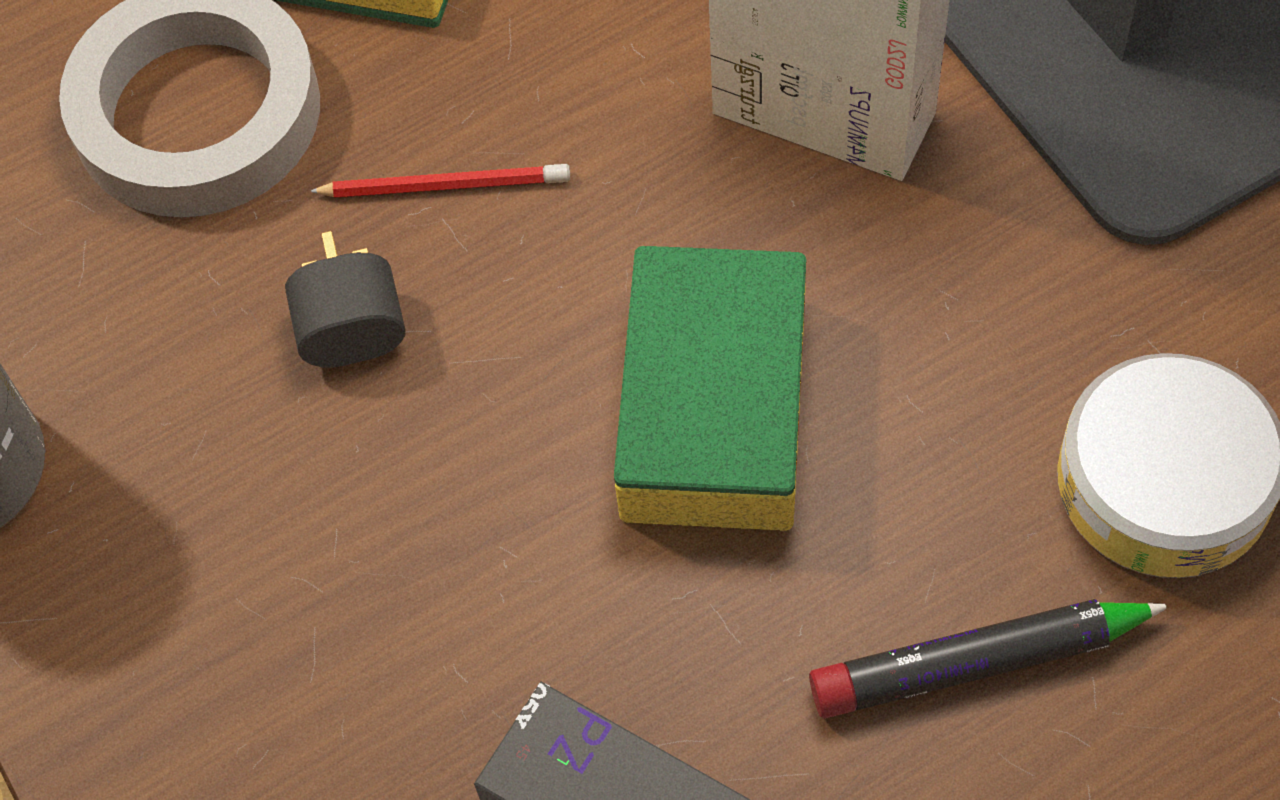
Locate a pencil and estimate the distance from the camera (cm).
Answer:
(446, 181), 94.8 cm

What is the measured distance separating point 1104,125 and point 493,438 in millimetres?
296

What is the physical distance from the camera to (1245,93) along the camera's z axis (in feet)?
3.100

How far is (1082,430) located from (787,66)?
0.197 meters

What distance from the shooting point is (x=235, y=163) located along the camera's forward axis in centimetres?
93.7

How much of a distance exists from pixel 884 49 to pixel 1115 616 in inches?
9.47

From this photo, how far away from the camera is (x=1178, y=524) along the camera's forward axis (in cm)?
82.5

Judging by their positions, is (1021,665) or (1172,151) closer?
(1021,665)

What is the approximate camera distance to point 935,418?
35.06 inches

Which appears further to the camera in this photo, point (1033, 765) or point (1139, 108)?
point (1139, 108)

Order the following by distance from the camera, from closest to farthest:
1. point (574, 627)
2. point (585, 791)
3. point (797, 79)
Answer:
point (585, 791) < point (574, 627) < point (797, 79)

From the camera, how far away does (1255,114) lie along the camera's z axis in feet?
3.083

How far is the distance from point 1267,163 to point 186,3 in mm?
479

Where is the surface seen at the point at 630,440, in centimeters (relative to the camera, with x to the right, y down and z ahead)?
(-0.4, 1.6, 84.9)

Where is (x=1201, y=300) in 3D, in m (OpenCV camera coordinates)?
(0.234, -0.041, 0.910)

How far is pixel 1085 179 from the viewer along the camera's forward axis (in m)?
0.929

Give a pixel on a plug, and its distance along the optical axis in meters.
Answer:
(344, 308), 0.889 meters

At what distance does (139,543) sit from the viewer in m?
0.882

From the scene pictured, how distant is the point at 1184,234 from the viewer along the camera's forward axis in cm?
92.2
